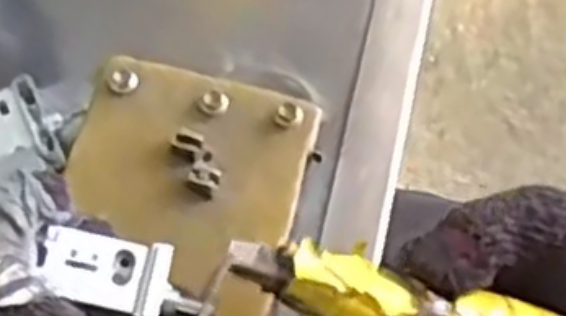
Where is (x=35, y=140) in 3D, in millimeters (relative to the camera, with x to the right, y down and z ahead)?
(-102, -7, 432)

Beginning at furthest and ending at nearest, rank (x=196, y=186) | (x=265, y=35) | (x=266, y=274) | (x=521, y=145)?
(x=521, y=145)
(x=265, y=35)
(x=196, y=186)
(x=266, y=274)

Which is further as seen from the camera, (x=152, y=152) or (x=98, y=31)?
(x=98, y=31)

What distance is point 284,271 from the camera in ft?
1.115

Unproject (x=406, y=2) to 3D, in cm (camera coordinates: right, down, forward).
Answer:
(5.9, -7.3, 49.1)

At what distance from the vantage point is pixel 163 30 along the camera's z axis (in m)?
0.480

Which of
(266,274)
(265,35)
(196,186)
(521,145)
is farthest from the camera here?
(521,145)

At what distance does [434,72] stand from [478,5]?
117 mm

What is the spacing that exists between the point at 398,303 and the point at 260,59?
0.165m

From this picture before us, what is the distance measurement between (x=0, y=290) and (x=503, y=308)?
0.168 m

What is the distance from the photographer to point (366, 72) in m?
0.472

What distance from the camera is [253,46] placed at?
475 millimetres

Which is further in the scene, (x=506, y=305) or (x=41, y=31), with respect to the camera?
(x=41, y=31)

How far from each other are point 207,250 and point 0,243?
130 mm

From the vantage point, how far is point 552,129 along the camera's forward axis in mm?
1297

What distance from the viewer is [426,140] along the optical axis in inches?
51.41

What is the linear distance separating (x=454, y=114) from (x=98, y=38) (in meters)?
0.849

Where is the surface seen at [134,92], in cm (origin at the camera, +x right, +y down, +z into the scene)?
(-6.4, -2.8, 45.1)

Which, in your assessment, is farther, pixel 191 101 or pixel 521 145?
pixel 521 145

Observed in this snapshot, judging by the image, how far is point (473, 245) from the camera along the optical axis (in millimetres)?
349

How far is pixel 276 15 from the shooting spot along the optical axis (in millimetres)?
483

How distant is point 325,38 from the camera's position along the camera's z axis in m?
0.478

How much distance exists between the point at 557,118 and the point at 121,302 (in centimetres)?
106.4
